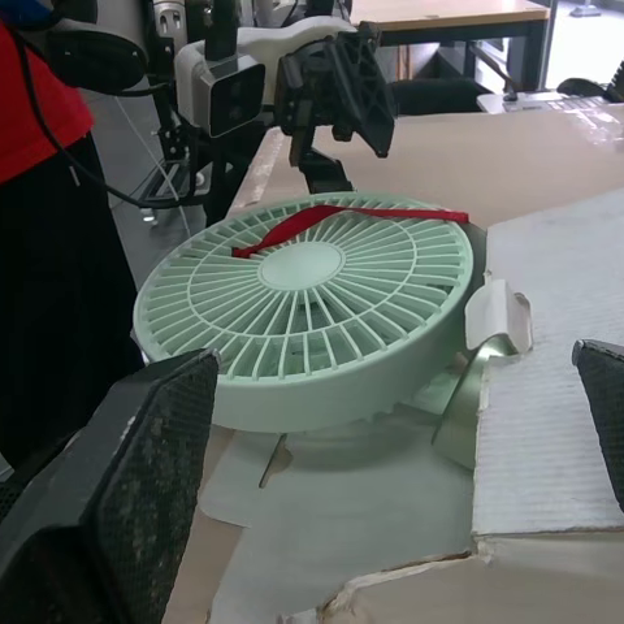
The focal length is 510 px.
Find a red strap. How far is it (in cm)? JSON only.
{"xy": [299, 221], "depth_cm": 25.3}
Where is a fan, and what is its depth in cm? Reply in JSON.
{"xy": [332, 324], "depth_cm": 18.9}
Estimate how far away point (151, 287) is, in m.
0.23
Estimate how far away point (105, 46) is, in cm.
26.7
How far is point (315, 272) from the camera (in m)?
0.22
